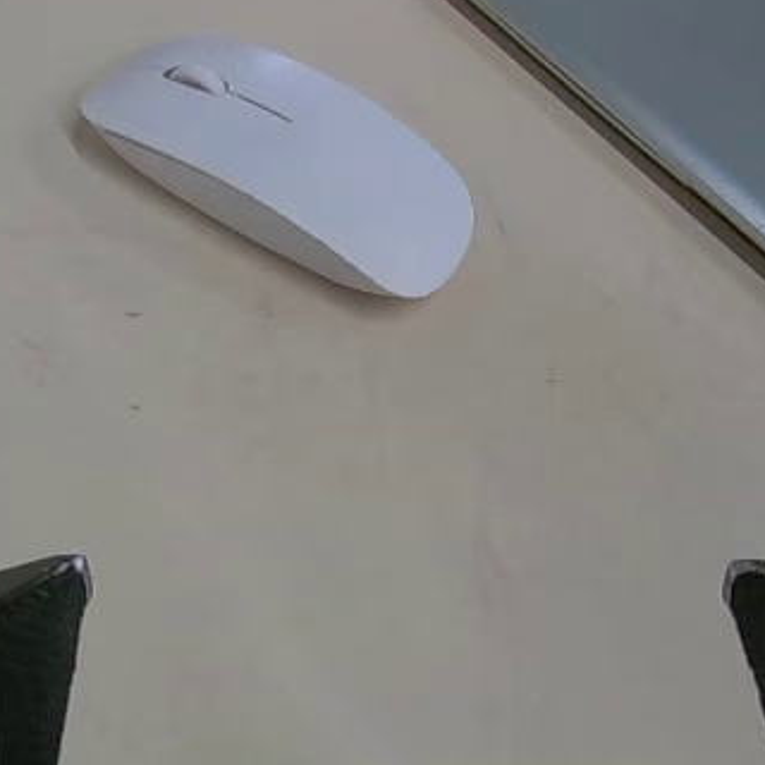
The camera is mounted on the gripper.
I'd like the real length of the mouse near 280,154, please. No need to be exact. 11 cm
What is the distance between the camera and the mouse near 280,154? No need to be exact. 25 cm
